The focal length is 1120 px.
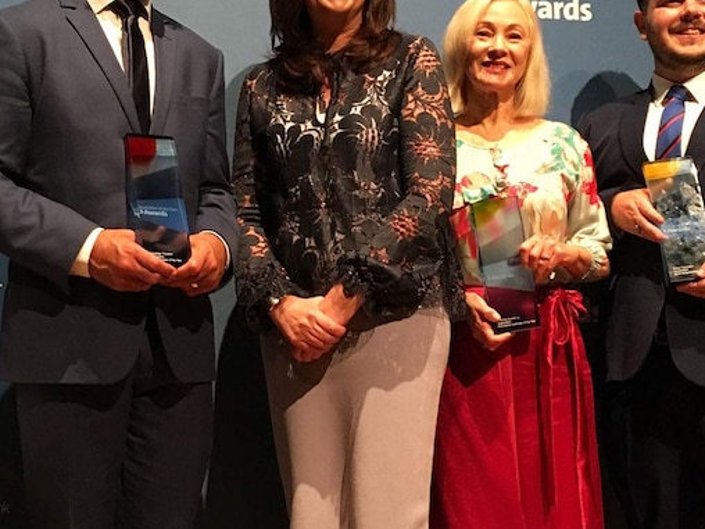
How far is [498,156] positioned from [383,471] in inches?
34.8

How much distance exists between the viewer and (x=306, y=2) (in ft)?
8.62

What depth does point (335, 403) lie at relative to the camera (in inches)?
97.8

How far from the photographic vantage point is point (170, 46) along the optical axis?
2.45 m

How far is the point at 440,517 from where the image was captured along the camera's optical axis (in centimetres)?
275

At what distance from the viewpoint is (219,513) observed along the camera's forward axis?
3.14 meters

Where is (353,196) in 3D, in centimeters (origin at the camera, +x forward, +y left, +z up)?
(246, 0, 15)

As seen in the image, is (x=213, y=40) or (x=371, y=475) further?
(x=213, y=40)

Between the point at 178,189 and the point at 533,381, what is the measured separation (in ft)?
3.46

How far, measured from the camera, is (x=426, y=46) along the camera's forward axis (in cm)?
257

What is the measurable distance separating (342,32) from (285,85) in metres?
0.20

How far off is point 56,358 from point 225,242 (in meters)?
0.43

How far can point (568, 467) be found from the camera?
9.12 ft

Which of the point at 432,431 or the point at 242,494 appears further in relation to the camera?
the point at 242,494

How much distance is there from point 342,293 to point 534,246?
0.58 m

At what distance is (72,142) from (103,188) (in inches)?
4.4

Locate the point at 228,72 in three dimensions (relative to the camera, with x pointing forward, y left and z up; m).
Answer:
(3.18, 0.35, 0.55)

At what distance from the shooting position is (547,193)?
281 centimetres

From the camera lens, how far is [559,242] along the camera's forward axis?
110 inches

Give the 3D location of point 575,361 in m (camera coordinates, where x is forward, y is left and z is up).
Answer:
(2.83, -0.55, -0.24)
